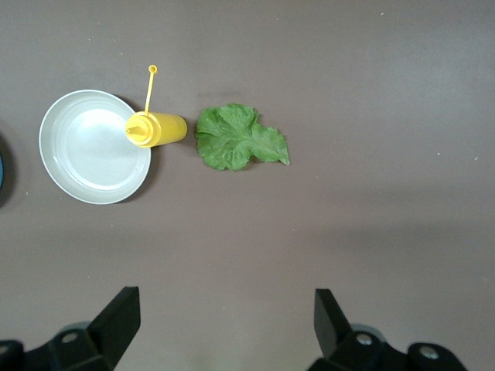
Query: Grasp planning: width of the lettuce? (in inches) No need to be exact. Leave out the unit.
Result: 5
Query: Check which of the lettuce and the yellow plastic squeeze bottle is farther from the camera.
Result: lettuce
